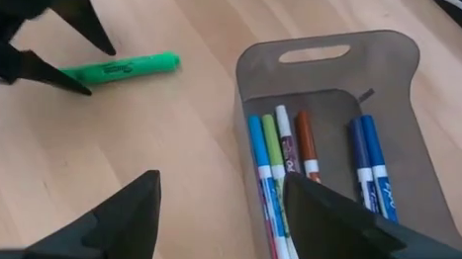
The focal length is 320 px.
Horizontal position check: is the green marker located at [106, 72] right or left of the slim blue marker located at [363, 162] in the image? left
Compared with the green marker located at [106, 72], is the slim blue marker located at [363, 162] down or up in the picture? down
